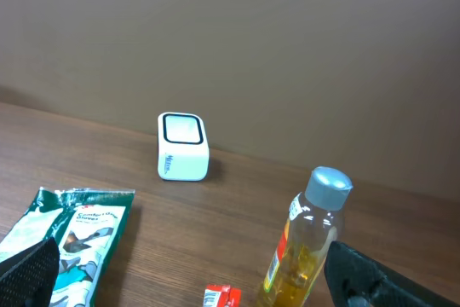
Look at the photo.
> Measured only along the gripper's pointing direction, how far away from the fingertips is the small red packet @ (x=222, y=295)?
4.0 in
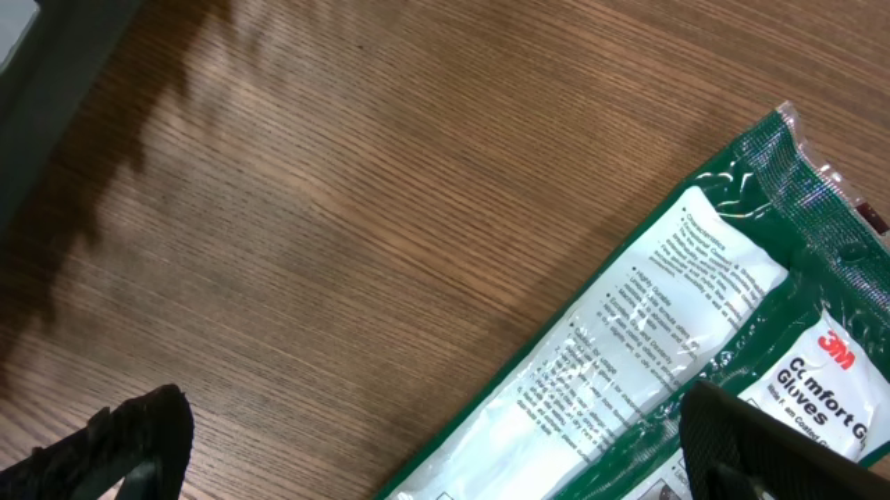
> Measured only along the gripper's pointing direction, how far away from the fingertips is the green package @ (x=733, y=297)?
3.2 in
